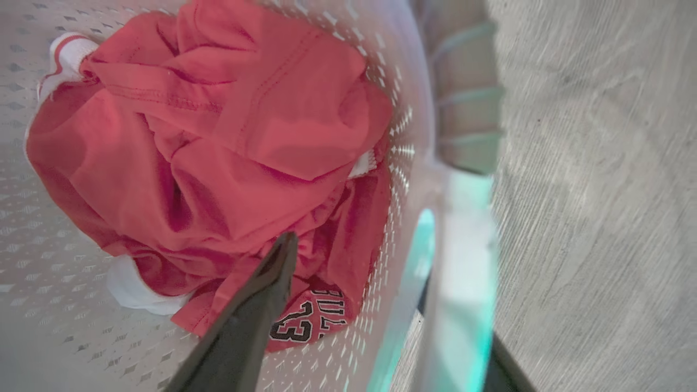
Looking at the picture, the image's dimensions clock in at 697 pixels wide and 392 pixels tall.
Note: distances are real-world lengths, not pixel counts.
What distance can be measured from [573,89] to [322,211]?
0.588 ft

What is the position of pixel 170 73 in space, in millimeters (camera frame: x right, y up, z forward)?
(-83, 56, 124)

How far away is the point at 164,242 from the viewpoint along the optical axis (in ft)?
0.49

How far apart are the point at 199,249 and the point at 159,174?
0.05 meters

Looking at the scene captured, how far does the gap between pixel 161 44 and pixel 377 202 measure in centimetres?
13.9

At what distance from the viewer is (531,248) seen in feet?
0.65

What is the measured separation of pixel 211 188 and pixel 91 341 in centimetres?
12.8

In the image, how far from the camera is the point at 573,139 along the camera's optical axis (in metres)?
0.17

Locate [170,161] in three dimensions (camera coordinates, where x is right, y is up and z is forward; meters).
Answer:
(-0.091, 0.016, 0.137)

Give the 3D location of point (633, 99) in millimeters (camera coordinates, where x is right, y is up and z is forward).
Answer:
(183, 60, 162)

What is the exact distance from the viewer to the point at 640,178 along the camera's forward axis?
0.17 meters

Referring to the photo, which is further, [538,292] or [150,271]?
[538,292]

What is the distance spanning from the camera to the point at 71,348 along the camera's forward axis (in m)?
0.15

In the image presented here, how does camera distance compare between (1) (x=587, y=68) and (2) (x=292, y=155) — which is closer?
(2) (x=292, y=155)

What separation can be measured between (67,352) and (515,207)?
0.30 m

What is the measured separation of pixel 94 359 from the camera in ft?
0.49

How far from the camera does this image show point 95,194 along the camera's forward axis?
15.5 centimetres

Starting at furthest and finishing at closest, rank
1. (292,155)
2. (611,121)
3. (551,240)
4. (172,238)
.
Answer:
(551,240), (611,121), (172,238), (292,155)

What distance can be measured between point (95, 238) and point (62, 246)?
0.05 metres

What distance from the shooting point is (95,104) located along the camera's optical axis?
0.15 meters

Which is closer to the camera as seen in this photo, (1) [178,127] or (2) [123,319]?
(1) [178,127]

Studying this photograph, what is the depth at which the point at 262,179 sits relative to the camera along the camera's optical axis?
0.13 meters

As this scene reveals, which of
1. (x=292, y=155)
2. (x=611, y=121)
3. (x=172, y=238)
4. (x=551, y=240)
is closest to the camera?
(x=292, y=155)
